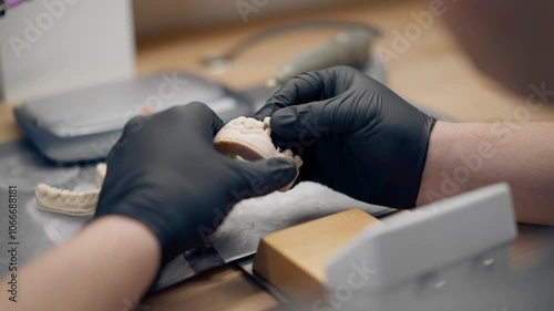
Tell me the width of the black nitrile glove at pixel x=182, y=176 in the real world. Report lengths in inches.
The estimated width of the black nitrile glove at pixel x=182, y=176 is 3.7 inches.
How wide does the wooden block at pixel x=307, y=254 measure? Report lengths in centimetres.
The estimated width of the wooden block at pixel x=307, y=254 is 4.9 centimetres.
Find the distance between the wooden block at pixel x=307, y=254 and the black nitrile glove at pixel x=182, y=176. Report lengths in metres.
From the wooden block at pixel x=307, y=254 to the black nitrile glove at pixel x=182, y=176 it is 0.097 metres.
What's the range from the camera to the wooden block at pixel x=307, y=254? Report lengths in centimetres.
From the viewpoint of this photo, the wooden block at pixel x=307, y=254 is 70.4 centimetres away.
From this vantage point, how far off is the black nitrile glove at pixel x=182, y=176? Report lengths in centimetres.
From where the picture was taken, the black nitrile glove at pixel x=182, y=176 is about 71.5 centimetres away.
